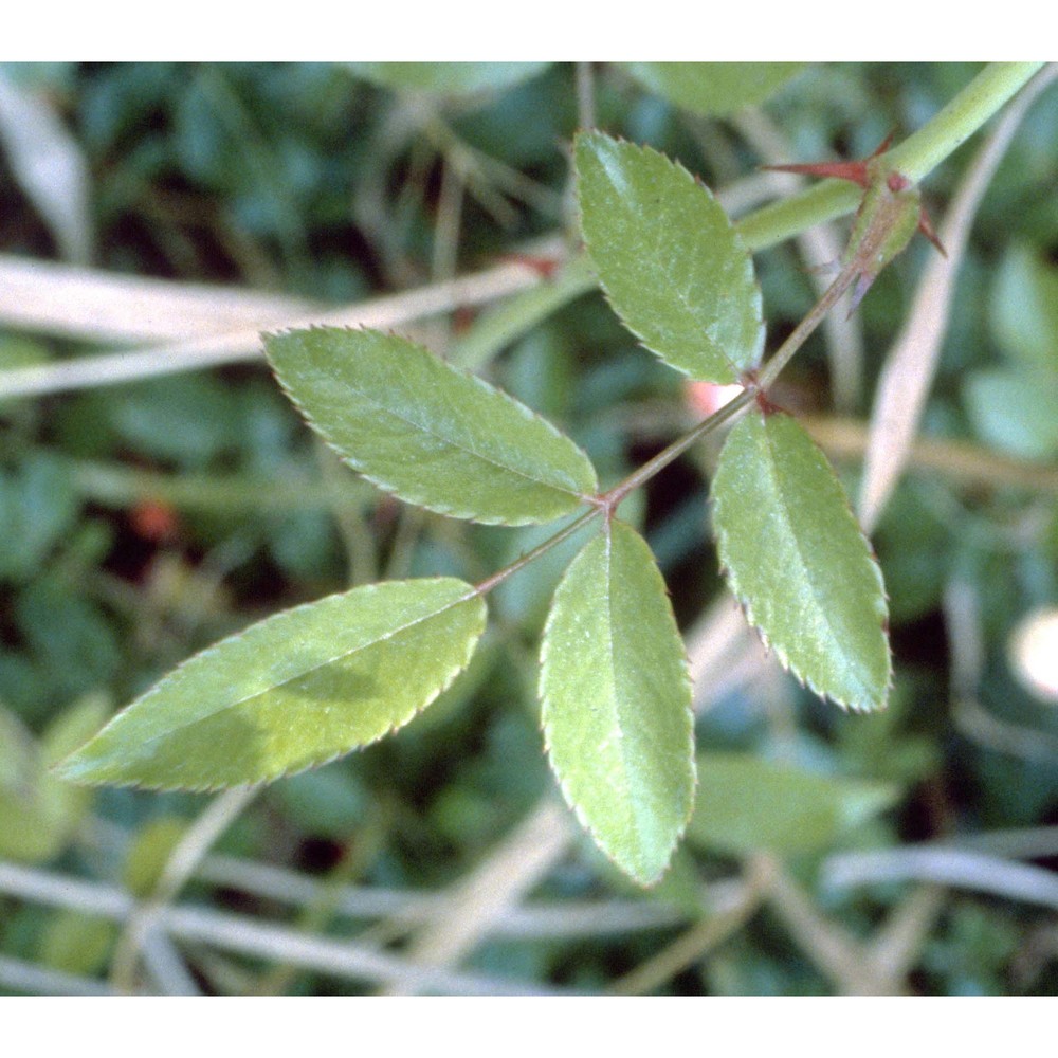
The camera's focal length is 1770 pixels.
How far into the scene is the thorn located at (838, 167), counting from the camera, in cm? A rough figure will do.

14 cm

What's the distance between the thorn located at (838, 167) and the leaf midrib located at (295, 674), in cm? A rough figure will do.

6 cm

